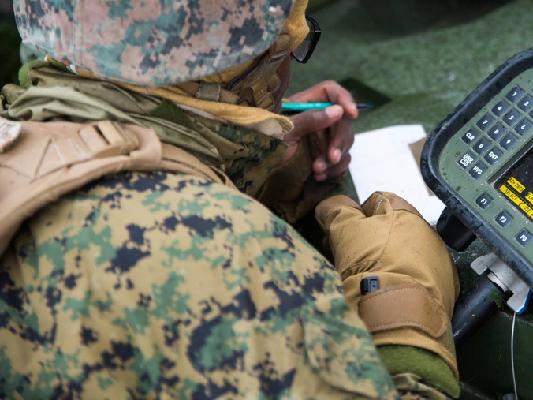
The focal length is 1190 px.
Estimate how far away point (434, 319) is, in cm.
107.7
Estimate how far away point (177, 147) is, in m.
1.06
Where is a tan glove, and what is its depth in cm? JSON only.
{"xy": [395, 269], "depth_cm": 110.2}
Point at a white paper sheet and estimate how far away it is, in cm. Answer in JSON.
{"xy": [393, 167], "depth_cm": 139.7}
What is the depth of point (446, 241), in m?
1.19
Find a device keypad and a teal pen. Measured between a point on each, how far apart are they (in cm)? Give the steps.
Device keypad: pixel (505, 121), depth ≈ 114.2 cm
Teal pen: pixel (316, 106), depth ≈ 136.8 cm
Difference in the image plane ≈ 19.8 cm
Depth difference = 136.8 - 114.2 = 22.6 cm
Total distance = sqrt(difference in the image plane^2 + depth difference^2) = sqrt(19.8^2 + 22.6^2) = 30.0 cm
